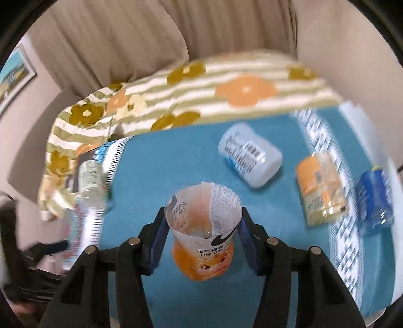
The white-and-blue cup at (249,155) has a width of 6.0 cm.
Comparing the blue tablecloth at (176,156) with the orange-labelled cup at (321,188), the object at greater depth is the blue tablecloth.
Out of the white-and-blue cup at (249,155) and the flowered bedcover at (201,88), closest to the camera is the white-and-blue cup.
